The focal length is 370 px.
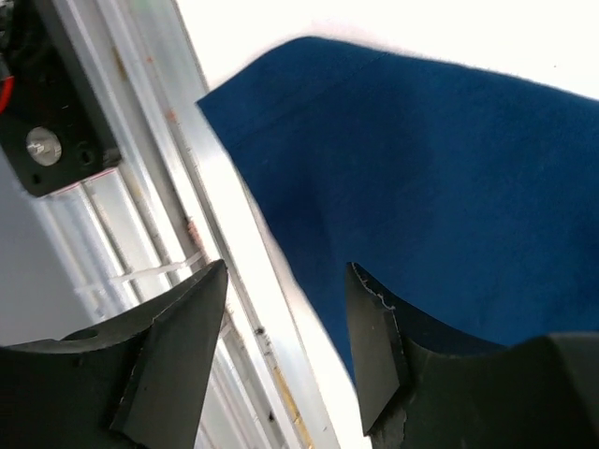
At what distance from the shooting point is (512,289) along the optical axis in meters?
0.153

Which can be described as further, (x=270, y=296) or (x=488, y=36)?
(x=270, y=296)

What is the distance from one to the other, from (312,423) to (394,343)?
0.163 metres

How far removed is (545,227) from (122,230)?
205 mm

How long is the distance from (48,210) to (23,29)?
0.096m

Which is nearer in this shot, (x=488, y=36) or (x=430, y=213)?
(x=488, y=36)

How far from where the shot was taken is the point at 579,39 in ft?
0.395

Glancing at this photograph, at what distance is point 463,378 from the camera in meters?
0.048

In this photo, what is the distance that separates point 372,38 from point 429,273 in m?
0.099

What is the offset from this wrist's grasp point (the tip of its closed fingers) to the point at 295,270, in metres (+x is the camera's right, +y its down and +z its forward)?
(0.004, 0.003, 0.030)

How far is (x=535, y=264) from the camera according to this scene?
0.146 m

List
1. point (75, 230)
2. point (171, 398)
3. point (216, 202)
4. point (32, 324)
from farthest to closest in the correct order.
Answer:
1. point (32, 324)
2. point (75, 230)
3. point (216, 202)
4. point (171, 398)

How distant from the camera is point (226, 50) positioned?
0.153 m

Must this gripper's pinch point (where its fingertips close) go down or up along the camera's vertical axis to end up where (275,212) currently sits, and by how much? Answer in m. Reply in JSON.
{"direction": "up", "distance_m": 0.025}

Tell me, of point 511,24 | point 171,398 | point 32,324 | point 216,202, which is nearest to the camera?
point 171,398

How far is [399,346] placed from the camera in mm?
75

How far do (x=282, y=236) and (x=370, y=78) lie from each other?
0.259 feet

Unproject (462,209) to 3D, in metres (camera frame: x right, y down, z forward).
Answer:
(0.066, -0.009, 0.148)

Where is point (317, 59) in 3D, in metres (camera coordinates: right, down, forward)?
(0.007, -0.067, 0.142)

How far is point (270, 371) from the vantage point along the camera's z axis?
0.686ft

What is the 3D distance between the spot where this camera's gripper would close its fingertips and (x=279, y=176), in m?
0.043

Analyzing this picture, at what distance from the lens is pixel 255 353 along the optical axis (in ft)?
0.680

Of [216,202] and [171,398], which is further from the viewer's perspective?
[216,202]

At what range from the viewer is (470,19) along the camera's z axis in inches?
4.98

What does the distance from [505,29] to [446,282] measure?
0.099 metres

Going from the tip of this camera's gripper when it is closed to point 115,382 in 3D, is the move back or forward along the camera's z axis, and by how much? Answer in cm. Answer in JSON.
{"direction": "back", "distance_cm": 9.0}

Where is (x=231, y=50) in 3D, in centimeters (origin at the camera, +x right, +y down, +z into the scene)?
(-2.9, -7.5, 15.2)
